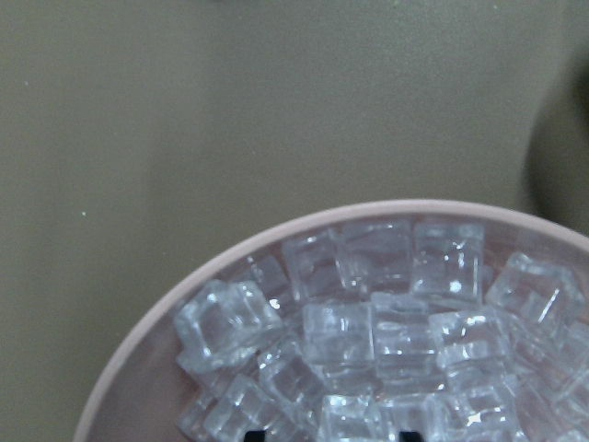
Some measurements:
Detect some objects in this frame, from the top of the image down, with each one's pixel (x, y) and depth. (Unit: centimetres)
- clear plastic cube: [374, 256]; 15.0 cm
- clear plastic cube: [448, 257]; 14.8 cm
- clear plastic cube: [312, 264]; 15.2 cm
- clear plastic cube: [547, 296]; 14.4 cm
- clear plastic cube: [224, 324]; 14.7 cm
- clear plastic cube: [334, 333]; 14.8 cm
- clear plastic cube: [463, 337]; 14.6 cm
- clear plastic cube: [405, 347]; 14.7 cm
- clear plastic cube: [297, 387]; 15.1 cm
- clear plastic cube: [245, 407]; 15.2 cm
- clear plastic cube: [490, 407]; 14.6 cm
- clear plastic cube: [422, 413]; 14.7 cm
- clear plastic cube: [343, 418]; 14.8 cm
- clear plastic cube: [190, 423]; 15.4 cm

